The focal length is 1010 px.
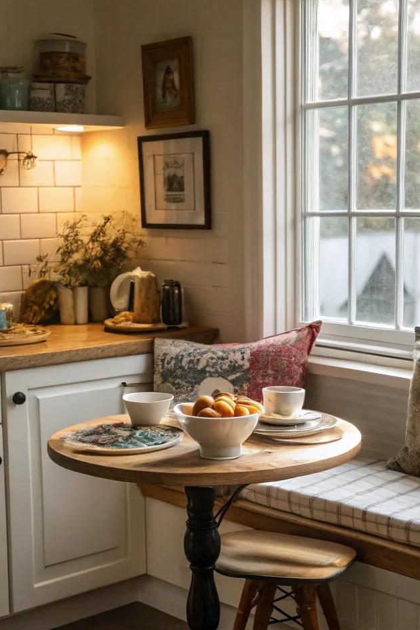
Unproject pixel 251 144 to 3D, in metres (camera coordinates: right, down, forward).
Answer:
(0.15, -0.60, 3.57)

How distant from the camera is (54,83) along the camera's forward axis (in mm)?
3999

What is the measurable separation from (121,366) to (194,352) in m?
0.28

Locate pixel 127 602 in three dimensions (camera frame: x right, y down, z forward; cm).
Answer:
(-31, 107, 372)

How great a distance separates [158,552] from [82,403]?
626 millimetres

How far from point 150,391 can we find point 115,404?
0.13 meters

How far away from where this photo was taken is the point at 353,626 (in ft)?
9.39

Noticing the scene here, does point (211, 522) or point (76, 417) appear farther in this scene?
point (76, 417)

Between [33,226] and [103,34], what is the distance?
0.84 m

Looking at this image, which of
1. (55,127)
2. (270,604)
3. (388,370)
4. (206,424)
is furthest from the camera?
(55,127)

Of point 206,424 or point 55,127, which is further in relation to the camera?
point 55,127

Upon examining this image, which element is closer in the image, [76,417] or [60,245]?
[76,417]

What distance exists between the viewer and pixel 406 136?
3238mm

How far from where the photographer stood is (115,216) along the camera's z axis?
4.17 m

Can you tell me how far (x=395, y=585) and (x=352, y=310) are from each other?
42.3 inches

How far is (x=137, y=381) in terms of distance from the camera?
3593 mm

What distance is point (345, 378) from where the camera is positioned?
334 centimetres

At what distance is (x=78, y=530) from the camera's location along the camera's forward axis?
3474 millimetres

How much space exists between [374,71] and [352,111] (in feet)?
0.51

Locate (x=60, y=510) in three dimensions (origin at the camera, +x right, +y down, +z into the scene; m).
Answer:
(-0.51, 0.66, 3.42)

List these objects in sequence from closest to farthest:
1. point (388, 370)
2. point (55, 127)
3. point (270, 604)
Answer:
point (270, 604) < point (388, 370) < point (55, 127)

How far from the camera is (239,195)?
3658 millimetres

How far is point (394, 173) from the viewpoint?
3286 millimetres
